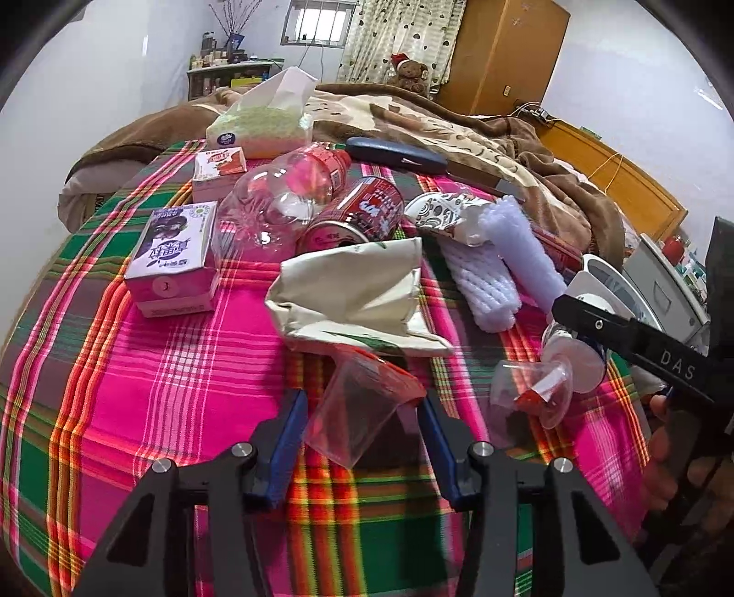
In camera coordinates, pixel (309, 171) has a depth of 7 inches.
In camera coordinates, pixel (504, 164) has a depth of 28 inches.
In camera coordinates, pixel (324, 129) has a depth of 20 inches.
In camera coordinates, pixel (399, 512) has a depth of 4 inches.
In camera coordinates, pixel (168, 336) has a depth of 5 inches.
In camera coordinates, pixel (580, 426) has a depth of 6 inches.
